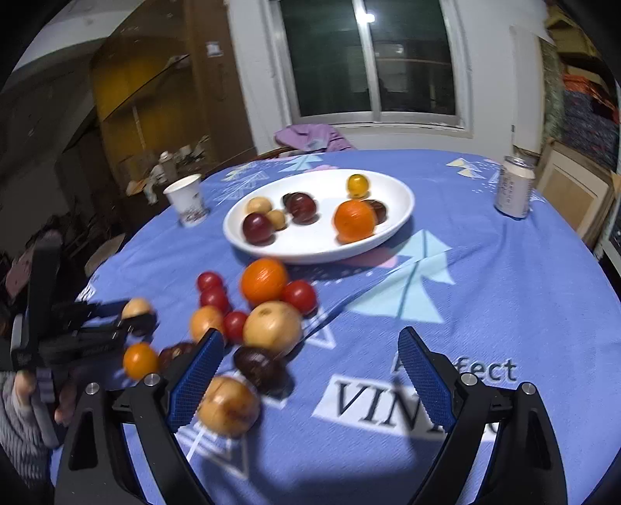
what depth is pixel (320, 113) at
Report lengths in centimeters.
135.0 centimeters
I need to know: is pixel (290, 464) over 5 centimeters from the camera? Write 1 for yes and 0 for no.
1
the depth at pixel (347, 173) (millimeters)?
392 millimeters
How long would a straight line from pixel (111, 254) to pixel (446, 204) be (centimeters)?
186.3 centimeters
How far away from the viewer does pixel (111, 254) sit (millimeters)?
1237 millimeters
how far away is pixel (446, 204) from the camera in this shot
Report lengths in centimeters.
32.8 centimeters
